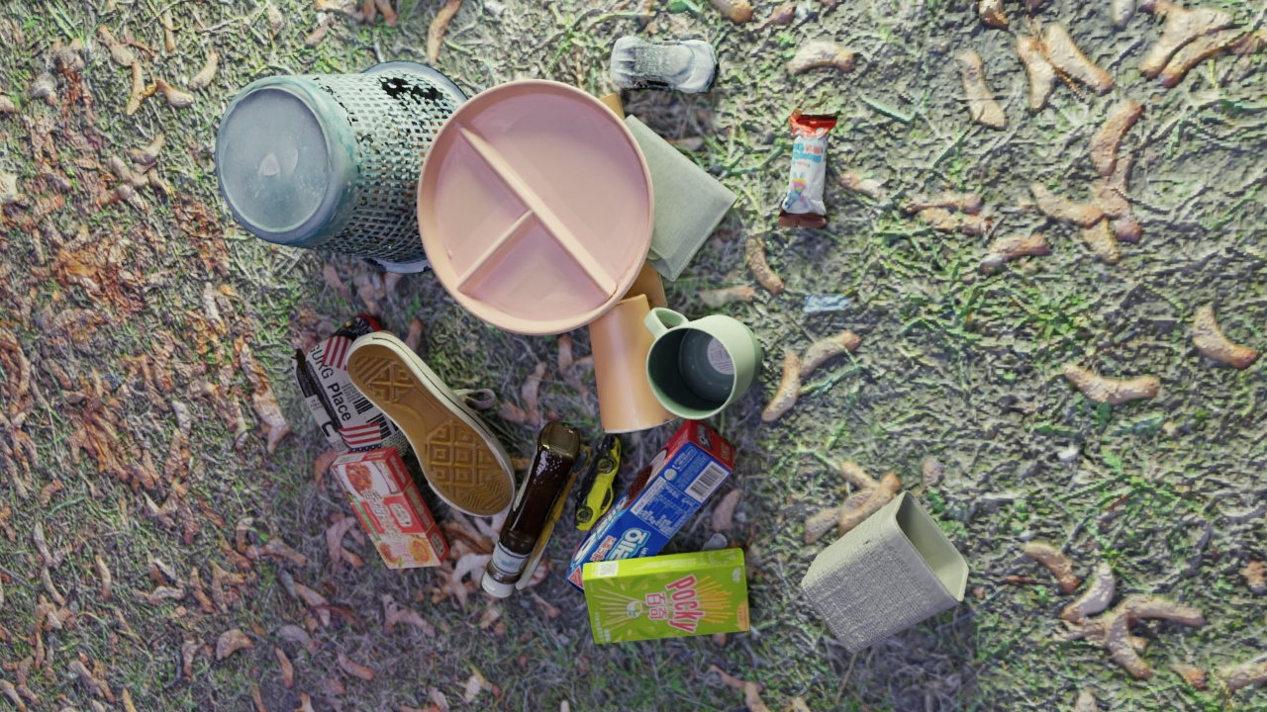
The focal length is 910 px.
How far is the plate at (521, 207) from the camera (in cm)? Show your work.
Opposite edges: (535, 80), (535, 334)
Real size ≈ 23.3 cm
Size in the image = 334 - 80 = 254 px
Distance = focal length × real size / size in the image = 910 × 23.3 / 254 = 83.5 cm
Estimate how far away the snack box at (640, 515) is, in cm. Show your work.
Opposite edges: (720, 434), (580, 590)
Real size ≈ 20.7 cm
Size in the image = √((720 - 580)² + (590 - 434)²) = 210 px
Distance = focal length × real size / size in the image = 910 × 20.7 / 210 = 89.7 cm
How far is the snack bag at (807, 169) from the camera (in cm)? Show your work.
Opposite edges: (813, 115), (801, 227)
Real size ≈ 10.1 cm
Size in the image = √((813 - 801)² + (227 - 115)²) = 113 px
Distance = focal length × real size / size in the image = 910 × 10.1 / 113 = 81.3 cm
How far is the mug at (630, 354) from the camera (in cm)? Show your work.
Opposite edges: (616, 304), (644, 430)
Real size ≈ 12.4 cm
Size in the image = √((644 - 616)² + (430 - 304)²) = 129 px
Distance = focal length × real size / size in the image = 910 × 12.4 / 129 = 87.5 cm
